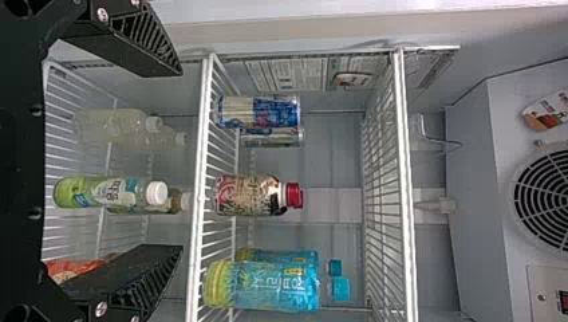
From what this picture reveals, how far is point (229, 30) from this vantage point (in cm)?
40.7

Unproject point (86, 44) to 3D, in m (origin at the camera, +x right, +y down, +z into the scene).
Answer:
(-0.085, -0.049, 0.122)

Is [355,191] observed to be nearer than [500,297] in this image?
No

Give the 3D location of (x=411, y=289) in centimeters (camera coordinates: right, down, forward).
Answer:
(15.2, 16.0, 35.7)

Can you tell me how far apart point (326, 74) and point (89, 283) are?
1.601ft

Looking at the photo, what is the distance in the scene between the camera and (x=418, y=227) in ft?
2.259

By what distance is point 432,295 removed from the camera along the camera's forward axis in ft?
2.174

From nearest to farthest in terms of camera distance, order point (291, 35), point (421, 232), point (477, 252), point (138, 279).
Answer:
point (138, 279) < point (291, 35) < point (477, 252) < point (421, 232)

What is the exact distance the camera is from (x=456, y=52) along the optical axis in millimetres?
445

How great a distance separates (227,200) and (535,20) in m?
0.484

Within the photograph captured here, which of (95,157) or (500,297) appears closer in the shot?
(500,297)

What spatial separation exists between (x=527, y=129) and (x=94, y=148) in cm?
81.3

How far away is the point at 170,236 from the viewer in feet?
2.395

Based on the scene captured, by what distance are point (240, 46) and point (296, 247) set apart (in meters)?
0.484

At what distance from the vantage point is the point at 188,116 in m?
0.782

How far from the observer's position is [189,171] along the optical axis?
77.4 cm

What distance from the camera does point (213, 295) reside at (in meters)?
0.407

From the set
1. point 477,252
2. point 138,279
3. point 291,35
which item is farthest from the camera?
point 477,252

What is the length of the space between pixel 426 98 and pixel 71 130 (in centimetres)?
71.0

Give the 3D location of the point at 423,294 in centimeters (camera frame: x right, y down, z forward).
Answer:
(31.3, 31.1, 66.7)

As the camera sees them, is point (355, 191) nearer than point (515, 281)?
No

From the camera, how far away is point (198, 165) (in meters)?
0.409

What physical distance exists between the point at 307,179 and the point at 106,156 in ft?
1.513
